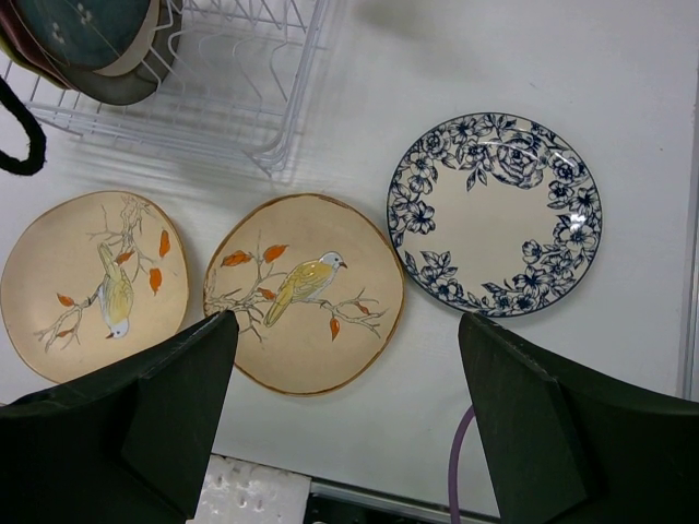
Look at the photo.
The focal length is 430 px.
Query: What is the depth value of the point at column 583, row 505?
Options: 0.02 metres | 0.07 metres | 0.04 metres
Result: 0.07 metres
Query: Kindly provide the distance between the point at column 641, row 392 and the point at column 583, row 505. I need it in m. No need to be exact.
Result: 0.02 metres
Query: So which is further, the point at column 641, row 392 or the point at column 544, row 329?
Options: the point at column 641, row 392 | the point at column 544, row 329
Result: the point at column 544, row 329
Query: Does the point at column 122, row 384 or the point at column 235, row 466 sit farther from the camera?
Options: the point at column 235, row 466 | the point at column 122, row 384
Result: the point at column 235, row 466
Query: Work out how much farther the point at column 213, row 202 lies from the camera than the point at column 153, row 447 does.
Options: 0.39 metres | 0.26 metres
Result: 0.39 metres
